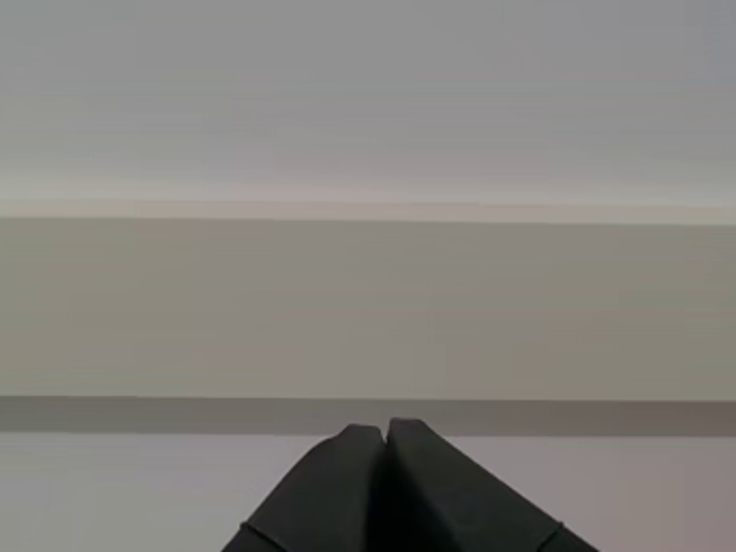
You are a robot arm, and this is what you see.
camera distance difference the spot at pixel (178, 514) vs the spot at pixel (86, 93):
3 inches
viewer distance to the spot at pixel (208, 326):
19 inches
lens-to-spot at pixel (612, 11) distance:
19 inches
